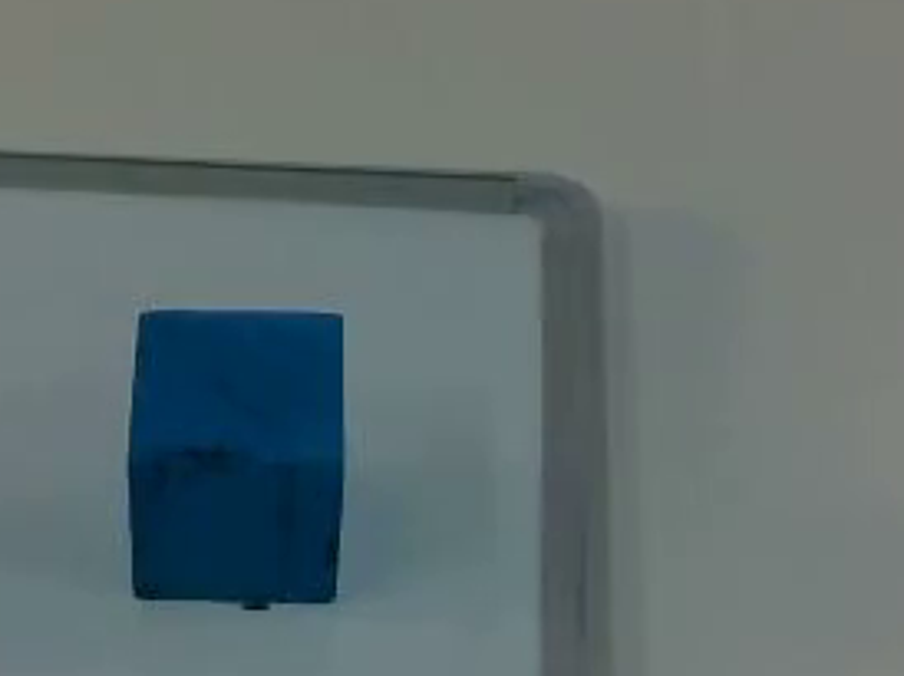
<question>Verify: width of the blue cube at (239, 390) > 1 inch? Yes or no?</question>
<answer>yes</answer>
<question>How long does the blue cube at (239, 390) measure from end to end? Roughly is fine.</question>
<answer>close to 3 inches</answer>
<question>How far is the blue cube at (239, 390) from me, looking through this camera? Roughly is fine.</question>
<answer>The blue cube at (239, 390) sits about 18 inches away.</answer>
